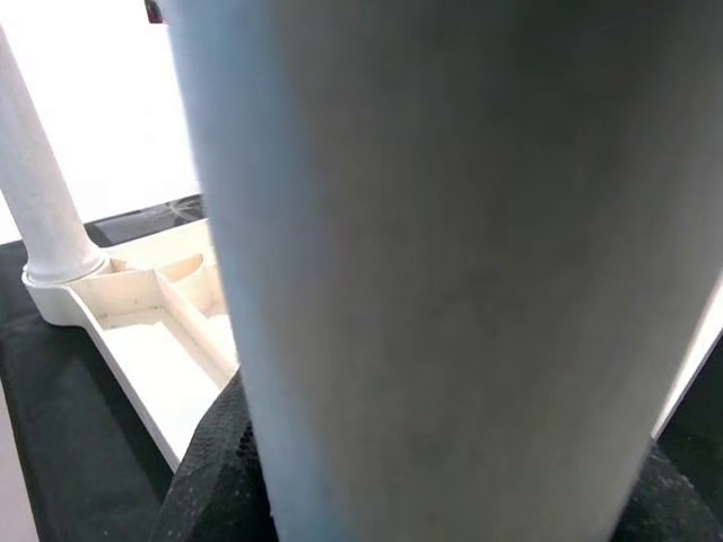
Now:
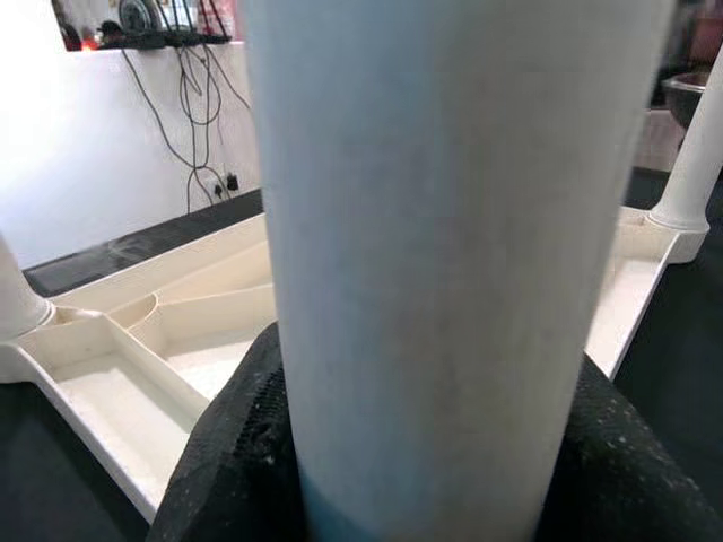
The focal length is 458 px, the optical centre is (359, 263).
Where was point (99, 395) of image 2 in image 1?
[141, 346]
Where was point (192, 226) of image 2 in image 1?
hidden
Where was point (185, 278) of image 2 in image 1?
hidden
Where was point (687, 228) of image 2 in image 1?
out of view
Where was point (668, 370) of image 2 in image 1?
out of view
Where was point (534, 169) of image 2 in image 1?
out of view
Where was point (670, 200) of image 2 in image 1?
out of view
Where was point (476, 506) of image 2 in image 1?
out of view
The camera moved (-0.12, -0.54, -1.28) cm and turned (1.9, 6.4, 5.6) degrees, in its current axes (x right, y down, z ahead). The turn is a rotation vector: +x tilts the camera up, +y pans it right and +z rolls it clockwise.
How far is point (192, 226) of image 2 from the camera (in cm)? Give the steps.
In image 1: hidden, so can't triangulate
Depth by eye: about 49.0 cm
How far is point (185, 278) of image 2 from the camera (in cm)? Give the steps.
In image 1: hidden, so can't triangulate
Depth by eye: about 35.6 cm
